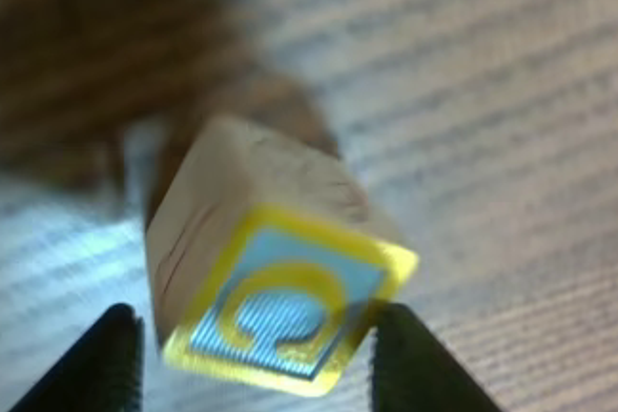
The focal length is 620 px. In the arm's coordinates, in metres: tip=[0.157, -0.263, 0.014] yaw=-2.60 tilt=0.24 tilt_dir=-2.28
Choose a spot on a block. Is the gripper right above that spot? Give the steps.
Block: at (281, 258)
Where the gripper would land: (241, 338)
Offset right in the picture ~ 0.004 m
Offset up in the picture ~ 0.017 m
Picture right, in the arm's axes = (cos(yaw), sin(yaw)) = (cos(-2.60), sin(-2.60)) = (-0.857, -0.516)
Picture up, in the arm's axes = (-sin(yaw), cos(yaw)) = (0.516, -0.857)
Move = offset right * picture right + offset up * picture up = 0.004 * (-0.857, -0.516) + 0.017 * (0.516, -0.857) = (0.005, -0.017) m
Goal = tip + move = (0.157, -0.263) + (0.005, -0.017) = (0.162, -0.280) m
Distance to move = sqrt(0.005**2 + (-0.017)**2) = 0.018 m
Lined up (within 0.02 m)? 0.018 < 0.02, so yes
